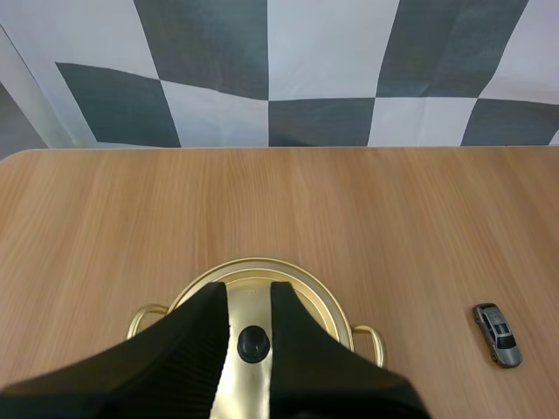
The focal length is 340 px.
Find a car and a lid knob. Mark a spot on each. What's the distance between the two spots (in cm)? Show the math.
Car: pixel (498, 334), depth ≈ 36.1 cm
Lid knob: pixel (252, 343), depth ≈ 28.7 cm
Gap in the image plane ≈ 25.7 cm
Depth gap = 36.1 − 28.7 = 7.4 cm
Straight-line distance = √(gap in the image plane² + depth gap²) = √(25.7² + 7.4²) = 26.7 cm
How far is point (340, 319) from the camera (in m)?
0.310
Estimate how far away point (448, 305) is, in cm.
39.8
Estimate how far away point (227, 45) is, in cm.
43.3
